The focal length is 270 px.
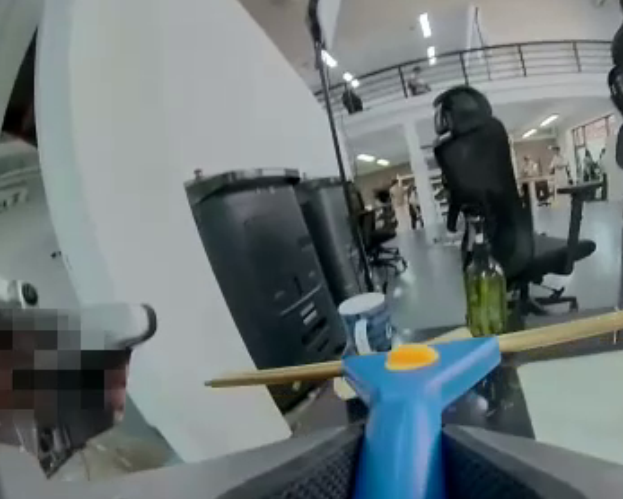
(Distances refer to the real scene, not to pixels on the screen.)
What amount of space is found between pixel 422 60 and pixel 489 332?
258.42 inches

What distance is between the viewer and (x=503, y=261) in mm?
885

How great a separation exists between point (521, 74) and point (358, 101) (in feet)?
11.366

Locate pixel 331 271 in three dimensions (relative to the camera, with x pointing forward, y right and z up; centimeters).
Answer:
(178.3, 12.4, -14.3)

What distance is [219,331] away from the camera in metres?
0.676

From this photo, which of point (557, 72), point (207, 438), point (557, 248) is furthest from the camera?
point (557, 72)

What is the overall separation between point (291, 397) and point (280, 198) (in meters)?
0.833

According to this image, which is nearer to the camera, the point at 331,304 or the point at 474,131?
the point at 474,131

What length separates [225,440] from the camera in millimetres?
576

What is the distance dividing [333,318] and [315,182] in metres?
0.860

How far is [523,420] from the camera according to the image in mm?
179

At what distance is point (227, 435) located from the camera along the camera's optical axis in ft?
1.919

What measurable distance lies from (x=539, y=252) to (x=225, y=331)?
1124 millimetres

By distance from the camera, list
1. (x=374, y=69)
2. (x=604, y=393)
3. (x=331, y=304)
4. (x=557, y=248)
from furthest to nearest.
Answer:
(x=374, y=69), (x=331, y=304), (x=557, y=248), (x=604, y=393)

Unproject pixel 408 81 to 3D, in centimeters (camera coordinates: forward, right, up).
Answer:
(525.8, 180.4, 365.7)

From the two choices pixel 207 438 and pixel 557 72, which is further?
pixel 557 72

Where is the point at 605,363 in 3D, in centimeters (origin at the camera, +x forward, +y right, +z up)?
(18.9, 36.3, -13.4)

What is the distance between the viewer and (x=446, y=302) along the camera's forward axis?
5.932 feet

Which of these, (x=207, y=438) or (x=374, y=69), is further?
(x=374, y=69)

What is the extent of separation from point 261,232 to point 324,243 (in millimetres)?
711

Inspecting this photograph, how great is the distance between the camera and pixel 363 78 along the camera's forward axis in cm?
567.2

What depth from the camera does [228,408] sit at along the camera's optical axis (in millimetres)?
620

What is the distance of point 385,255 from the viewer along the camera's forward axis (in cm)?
337.6
